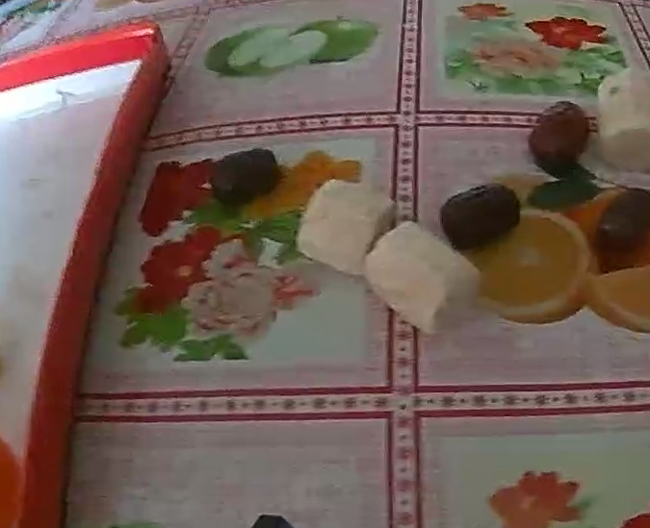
Operator: What is the distance between the camera and the red-rimmed white tray near 105,165?
Robot: 20.6 cm or so.
Operator: Please report the distance between the lens and point 626,280.
Robot: Roughly 17.9 cm.
Operator: Any idea how far the red-rimmed white tray near 105,165 is from point 578,392?
Robot: approx 17.9 cm
Operator: Guess how far point 124,474 is from the lens.
Robot: That's 16.7 cm.
Operator: More than 40 cm between the camera and point 227,364?
Robot: Nope.
Operator: Give the depth of point 39,172 relative to the camera.
Robot: It's roughly 25.8 cm from the lens.
Operator: What's the depth to point 253,454?
Robot: It's roughly 16.4 cm from the lens.
